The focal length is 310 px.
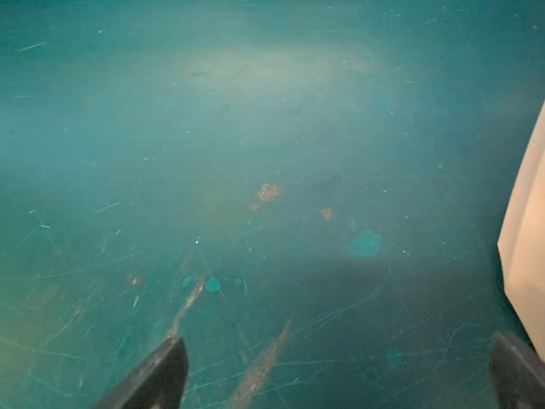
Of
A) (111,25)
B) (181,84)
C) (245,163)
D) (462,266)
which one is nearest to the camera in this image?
(462,266)

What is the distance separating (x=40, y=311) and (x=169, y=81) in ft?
0.577

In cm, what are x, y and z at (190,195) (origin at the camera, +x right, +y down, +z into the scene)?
(-5.0, -0.6, 21.2)

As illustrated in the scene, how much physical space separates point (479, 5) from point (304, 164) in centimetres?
25.6

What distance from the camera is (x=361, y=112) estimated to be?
0.225m

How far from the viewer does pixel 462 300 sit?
149 mm

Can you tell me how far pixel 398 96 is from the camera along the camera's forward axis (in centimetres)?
22.7

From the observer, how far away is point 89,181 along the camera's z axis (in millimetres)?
232

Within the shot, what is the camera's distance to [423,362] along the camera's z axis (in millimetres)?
140

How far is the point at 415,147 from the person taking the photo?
7.90 inches

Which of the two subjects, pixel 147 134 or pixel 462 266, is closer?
pixel 462 266

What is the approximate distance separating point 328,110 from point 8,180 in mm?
224

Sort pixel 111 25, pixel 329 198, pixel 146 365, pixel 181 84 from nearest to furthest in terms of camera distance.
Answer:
pixel 146 365 < pixel 329 198 < pixel 181 84 < pixel 111 25

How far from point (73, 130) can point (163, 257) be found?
138mm

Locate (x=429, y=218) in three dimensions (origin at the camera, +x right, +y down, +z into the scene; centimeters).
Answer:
(9.3, 0.8, 17.3)

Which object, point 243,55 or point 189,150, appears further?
point 243,55

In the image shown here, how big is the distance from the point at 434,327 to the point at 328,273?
0.058 metres

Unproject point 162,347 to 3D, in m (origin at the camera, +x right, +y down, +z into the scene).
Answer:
(-0.029, 0.036, 0.096)

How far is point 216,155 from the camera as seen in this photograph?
227 mm

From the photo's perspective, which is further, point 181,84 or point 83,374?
point 181,84

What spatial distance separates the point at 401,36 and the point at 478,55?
2.72 inches

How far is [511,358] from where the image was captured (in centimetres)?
7.8

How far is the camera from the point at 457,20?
26.7cm
